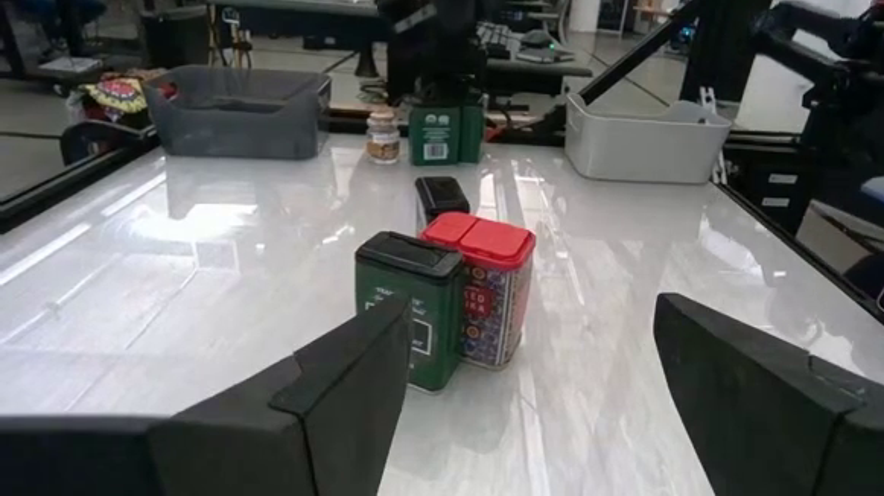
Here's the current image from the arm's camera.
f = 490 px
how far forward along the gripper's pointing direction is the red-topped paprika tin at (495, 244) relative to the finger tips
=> 0.172 m
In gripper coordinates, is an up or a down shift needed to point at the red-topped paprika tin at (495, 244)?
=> down
